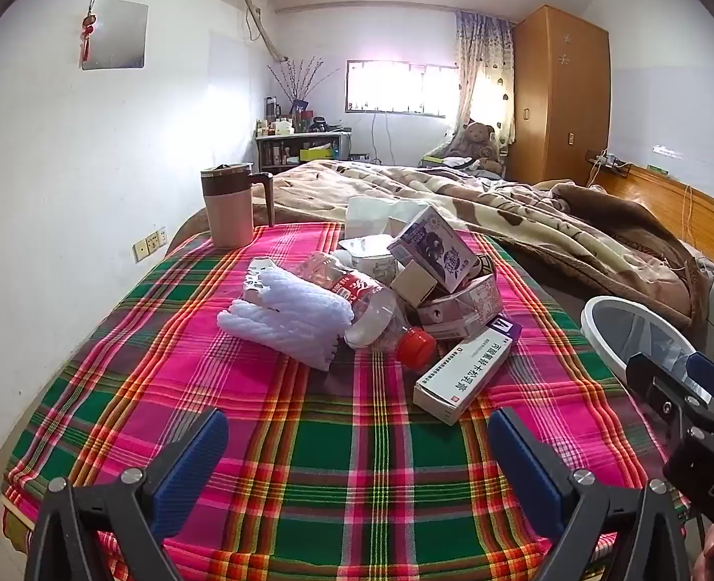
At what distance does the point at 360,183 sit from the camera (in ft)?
3.83

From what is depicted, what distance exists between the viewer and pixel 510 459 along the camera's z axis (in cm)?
8.2

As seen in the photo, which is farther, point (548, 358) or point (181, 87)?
point (181, 87)

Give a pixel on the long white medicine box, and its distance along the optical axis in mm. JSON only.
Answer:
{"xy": [462, 370], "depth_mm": 215}

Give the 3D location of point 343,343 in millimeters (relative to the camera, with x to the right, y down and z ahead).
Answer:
(-12, 47, 276)

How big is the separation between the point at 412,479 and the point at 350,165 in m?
1.64

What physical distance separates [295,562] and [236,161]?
237.2cm

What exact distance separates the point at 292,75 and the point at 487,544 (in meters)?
3.11

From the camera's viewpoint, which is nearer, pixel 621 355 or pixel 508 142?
pixel 621 355

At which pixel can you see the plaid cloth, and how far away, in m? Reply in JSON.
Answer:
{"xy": [341, 487], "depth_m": 0.155}

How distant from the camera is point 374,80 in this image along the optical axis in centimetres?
232.8

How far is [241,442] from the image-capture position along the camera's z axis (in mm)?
179

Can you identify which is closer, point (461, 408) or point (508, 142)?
point (461, 408)

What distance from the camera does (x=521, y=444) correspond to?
77mm

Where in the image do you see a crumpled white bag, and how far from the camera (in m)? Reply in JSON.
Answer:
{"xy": [372, 214], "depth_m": 0.467}

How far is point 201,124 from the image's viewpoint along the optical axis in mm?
1529

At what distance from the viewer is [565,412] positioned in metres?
0.20

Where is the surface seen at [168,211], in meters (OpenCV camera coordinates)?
(-0.994, -0.444, 1.397)

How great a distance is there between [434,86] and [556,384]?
2.86 m

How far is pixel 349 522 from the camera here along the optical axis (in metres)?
0.13
